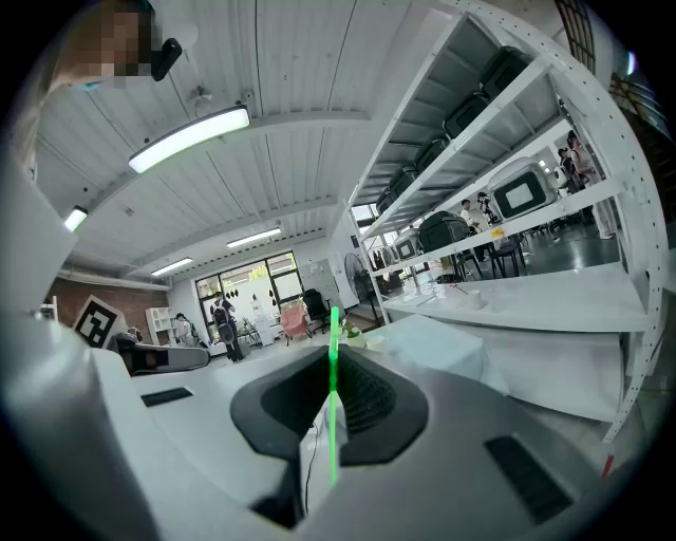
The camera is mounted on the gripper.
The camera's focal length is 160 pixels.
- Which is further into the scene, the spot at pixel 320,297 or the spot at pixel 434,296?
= spot at pixel 320,297
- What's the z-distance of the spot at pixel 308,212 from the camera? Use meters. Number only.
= 3.88
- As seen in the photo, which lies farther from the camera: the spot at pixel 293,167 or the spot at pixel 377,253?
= spot at pixel 377,253
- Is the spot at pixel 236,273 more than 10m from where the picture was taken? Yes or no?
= No
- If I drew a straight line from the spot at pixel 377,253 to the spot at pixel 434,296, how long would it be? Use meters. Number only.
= 4.08
